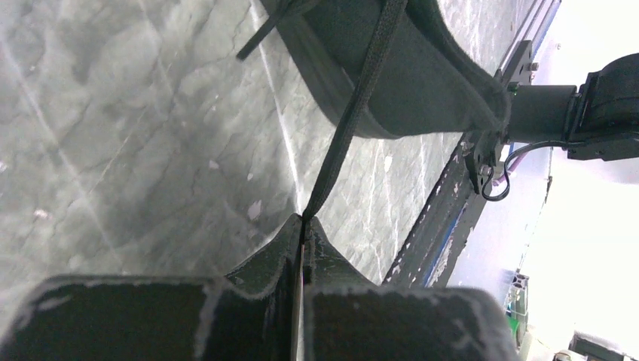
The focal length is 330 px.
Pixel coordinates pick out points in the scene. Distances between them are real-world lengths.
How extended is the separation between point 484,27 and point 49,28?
1.073 feet

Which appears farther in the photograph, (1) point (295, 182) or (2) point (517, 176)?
(2) point (517, 176)

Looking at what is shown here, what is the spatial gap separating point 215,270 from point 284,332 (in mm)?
74

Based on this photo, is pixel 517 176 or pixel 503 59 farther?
pixel 517 176

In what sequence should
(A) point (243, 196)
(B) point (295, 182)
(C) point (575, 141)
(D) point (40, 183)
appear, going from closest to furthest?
(D) point (40, 183) < (A) point (243, 196) < (B) point (295, 182) < (C) point (575, 141)

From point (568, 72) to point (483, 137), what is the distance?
41.6 centimetres

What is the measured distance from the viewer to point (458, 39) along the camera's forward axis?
0.26 meters

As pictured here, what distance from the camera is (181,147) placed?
113mm

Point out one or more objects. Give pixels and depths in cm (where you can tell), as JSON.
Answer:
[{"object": "thin black lace", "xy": [354, 113]}, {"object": "shoe", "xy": [421, 74], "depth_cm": 13.5}]

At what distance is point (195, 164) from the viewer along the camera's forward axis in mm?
118

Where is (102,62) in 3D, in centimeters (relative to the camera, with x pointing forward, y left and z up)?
(9.1, 6.2, 3.4)

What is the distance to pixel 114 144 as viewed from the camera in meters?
0.10

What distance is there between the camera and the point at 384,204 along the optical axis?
0.726 feet

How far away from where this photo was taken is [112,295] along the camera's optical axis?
1.31 inches

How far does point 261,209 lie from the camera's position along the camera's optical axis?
0.14m

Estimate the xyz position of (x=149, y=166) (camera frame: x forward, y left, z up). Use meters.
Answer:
(0.106, 0.055, 0.005)

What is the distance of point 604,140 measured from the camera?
0.28m

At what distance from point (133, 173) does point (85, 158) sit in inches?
0.54
